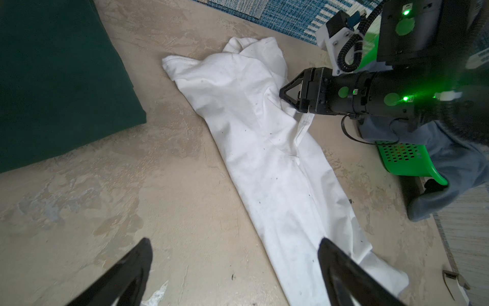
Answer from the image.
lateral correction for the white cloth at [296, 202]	Right
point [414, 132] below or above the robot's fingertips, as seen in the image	Above
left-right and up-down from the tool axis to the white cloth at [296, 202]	Right 0.112 m and down 0.130 m
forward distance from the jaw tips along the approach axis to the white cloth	0.170 m
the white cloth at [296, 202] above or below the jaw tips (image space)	Above
